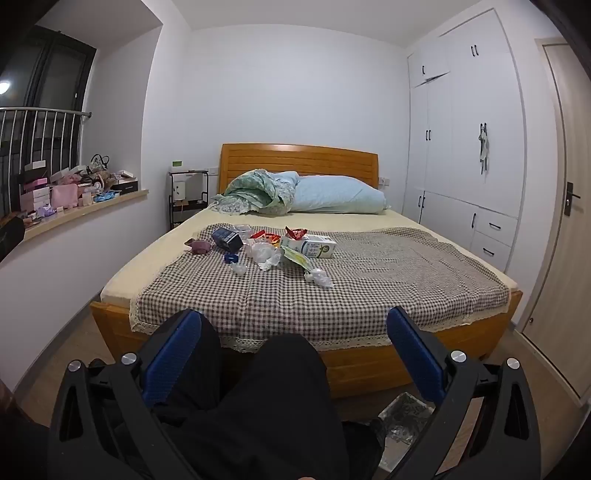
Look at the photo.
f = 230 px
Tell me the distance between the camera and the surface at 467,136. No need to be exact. The range from the camera to the surface at 467,136 is 4ft.
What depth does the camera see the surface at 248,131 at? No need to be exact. The camera sees the surface at 248,131 at a depth of 7ft.
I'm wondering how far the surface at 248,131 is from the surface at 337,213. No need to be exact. From the surface at 337,213 to the surface at 248,131 it is 4ft.
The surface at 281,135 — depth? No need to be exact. Seen from the camera, the surface at 281,135 lies at a depth of 7ft.
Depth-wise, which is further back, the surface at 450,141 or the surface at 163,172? In this photo, of the surface at 450,141 and the surface at 163,172, the more distant one is the surface at 163,172.
